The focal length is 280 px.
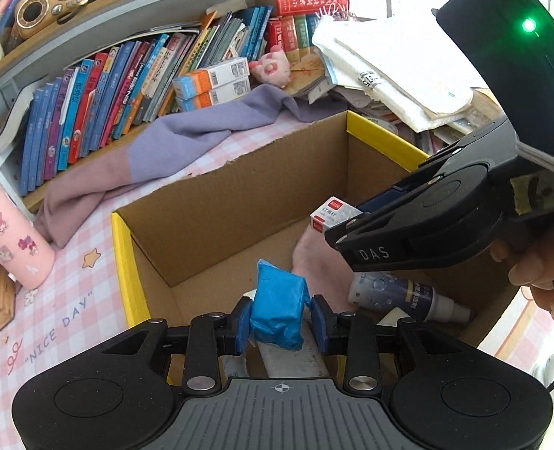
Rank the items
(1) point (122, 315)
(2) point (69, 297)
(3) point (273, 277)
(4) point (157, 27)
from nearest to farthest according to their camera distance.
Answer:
1. (3) point (273, 277)
2. (1) point (122, 315)
3. (2) point (69, 297)
4. (4) point (157, 27)

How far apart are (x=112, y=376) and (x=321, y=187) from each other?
270mm

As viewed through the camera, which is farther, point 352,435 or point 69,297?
point 69,297

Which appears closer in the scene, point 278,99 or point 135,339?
point 135,339

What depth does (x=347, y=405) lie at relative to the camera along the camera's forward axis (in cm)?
5.0

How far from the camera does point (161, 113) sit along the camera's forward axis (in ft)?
1.632

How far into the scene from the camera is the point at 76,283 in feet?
0.987

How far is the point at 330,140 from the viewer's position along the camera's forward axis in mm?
263

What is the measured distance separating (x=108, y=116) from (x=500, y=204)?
602mm

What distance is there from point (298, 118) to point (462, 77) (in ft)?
1.162

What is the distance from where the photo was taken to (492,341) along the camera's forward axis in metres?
0.187

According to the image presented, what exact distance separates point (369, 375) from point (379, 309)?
6.40 inches

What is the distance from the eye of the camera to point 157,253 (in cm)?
24.1

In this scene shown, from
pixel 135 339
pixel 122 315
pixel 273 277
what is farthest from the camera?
pixel 122 315

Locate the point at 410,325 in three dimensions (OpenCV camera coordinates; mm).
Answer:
(48, 36, 86)

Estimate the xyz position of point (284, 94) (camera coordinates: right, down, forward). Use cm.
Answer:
(1.4, -24.3, 47.6)

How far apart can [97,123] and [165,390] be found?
576mm

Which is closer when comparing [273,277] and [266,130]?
[273,277]

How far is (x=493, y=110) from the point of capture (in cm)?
29.9

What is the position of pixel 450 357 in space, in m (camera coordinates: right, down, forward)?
(0.049, 0.037, 0.061)

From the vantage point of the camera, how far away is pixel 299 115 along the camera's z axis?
0.491 metres

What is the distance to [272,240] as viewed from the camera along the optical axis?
30.4 centimetres

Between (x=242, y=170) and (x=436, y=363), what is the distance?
20.9 cm
